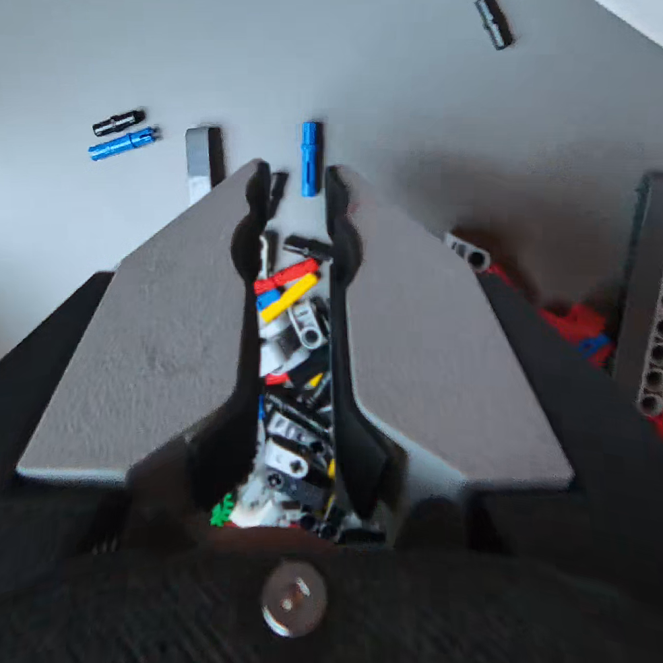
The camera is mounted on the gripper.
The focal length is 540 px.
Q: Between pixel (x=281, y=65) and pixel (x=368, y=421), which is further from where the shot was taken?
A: pixel (x=281, y=65)
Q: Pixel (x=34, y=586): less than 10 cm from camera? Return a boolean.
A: true
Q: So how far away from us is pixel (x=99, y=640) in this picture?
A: 5.3 cm
